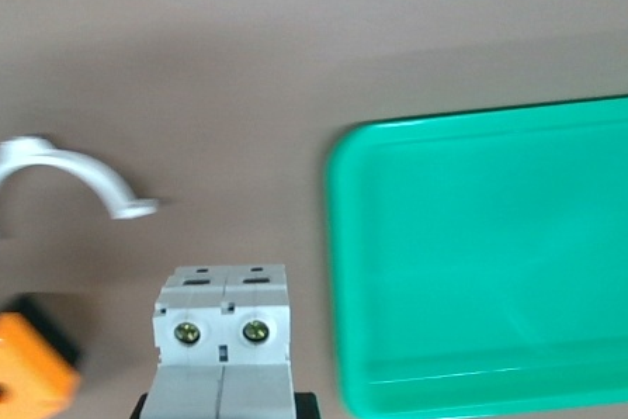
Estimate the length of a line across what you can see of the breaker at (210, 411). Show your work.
True size ≈ 3.6 cm
Opposite edges: (142, 411), (294, 411)
Size in the image = 294 − 142 = 152 px
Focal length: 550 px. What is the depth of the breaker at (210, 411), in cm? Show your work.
Distance = focal length × true size / size in the image = 550 × 3.6 / 152 = 13.0 cm
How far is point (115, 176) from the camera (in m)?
0.407
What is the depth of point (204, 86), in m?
0.383
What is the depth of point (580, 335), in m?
0.469
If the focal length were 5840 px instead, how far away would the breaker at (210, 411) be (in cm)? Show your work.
Distance = focal length × true size / size in the image = 5840 × 3.6 / 152 = 138.3 cm
